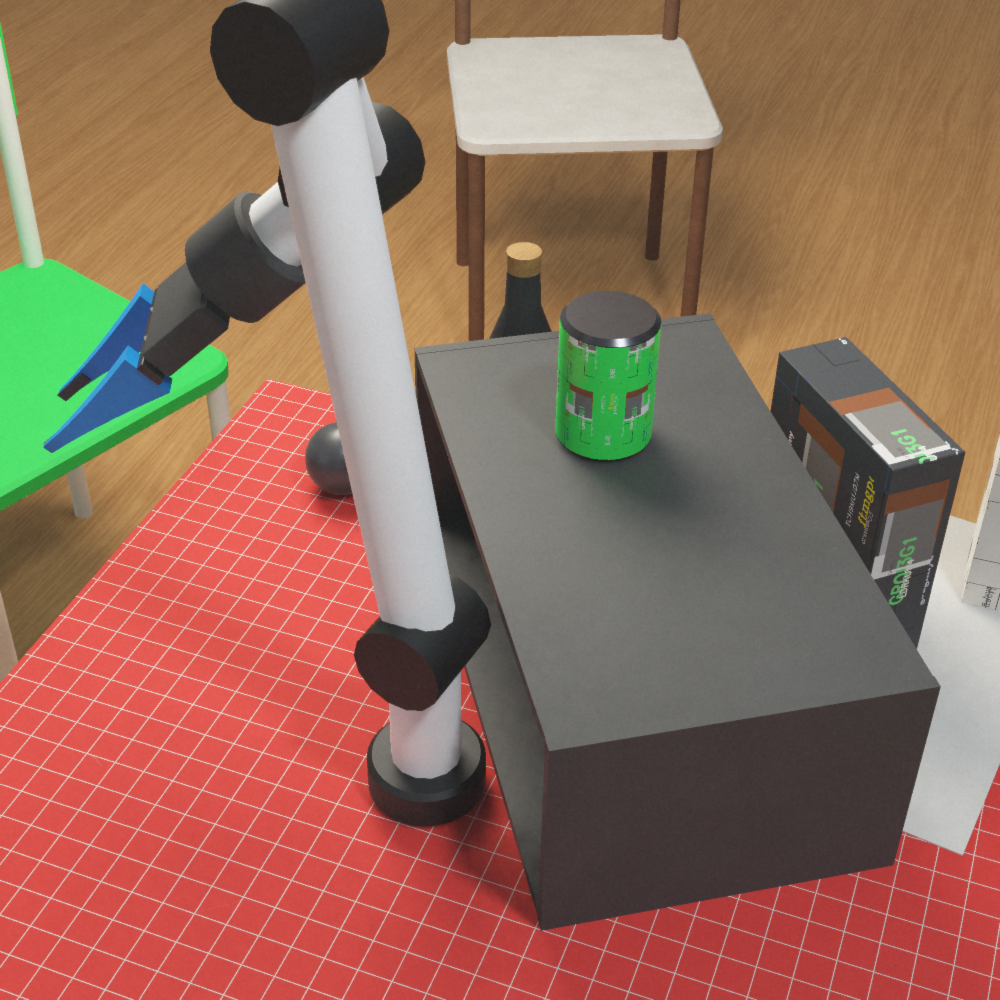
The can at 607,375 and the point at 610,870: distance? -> Approx. 348 mm.
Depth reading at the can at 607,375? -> Approx. 1139 mm.
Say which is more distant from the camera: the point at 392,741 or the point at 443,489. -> The point at 443,489.
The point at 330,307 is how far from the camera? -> Approx. 917 mm.
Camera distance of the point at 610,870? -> Approx. 1055 mm.
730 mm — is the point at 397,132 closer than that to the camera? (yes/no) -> No.
